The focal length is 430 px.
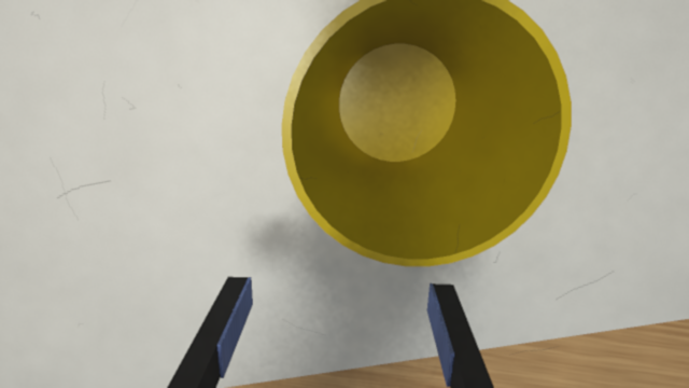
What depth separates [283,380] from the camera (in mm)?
270

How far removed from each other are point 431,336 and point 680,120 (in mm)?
175

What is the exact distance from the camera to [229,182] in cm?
22.6

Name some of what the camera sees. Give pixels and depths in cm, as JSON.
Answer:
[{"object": "cup", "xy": [426, 127], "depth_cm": 21.2}]

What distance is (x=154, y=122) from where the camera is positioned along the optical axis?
0.216 metres

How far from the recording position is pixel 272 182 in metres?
0.226

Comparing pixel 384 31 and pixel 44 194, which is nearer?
pixel 384 31

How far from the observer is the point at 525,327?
0.254 metres

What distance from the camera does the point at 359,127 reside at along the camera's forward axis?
0.212 metres

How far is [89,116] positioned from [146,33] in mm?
53

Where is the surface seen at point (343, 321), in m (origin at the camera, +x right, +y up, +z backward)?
(0.000, -0.076, -0.254)

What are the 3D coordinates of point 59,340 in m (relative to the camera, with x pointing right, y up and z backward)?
(-0.174, -0.089, -0.260)

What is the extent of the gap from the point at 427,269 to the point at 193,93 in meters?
0.157

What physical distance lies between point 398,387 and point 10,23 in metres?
0.288

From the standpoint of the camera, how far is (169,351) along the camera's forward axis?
0.861ft

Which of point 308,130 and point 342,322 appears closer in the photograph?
point 308,130

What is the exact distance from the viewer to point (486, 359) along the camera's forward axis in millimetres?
263

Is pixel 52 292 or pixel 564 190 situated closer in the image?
pixel 564 190
